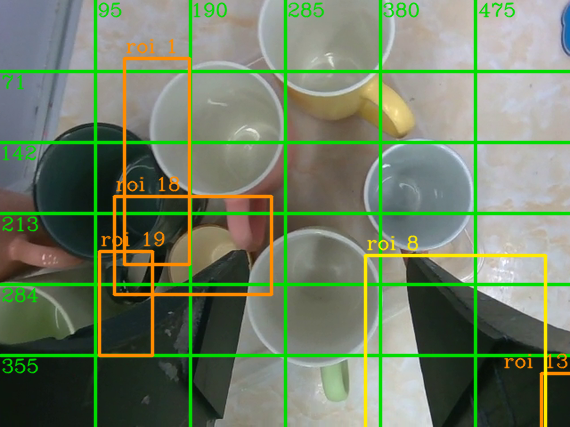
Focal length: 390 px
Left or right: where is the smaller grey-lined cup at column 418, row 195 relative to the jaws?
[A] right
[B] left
A
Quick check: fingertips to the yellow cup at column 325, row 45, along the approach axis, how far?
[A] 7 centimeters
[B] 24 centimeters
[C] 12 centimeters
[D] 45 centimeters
B
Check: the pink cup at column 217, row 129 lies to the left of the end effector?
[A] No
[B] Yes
B
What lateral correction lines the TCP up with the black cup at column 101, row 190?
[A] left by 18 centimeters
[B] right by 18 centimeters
A
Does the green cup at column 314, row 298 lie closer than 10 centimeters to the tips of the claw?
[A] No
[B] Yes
A
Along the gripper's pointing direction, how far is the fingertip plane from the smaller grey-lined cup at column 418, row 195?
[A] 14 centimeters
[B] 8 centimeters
A
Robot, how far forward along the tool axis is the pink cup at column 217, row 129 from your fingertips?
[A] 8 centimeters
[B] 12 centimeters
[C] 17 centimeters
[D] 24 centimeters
C
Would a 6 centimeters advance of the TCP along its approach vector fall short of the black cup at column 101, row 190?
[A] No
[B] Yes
B
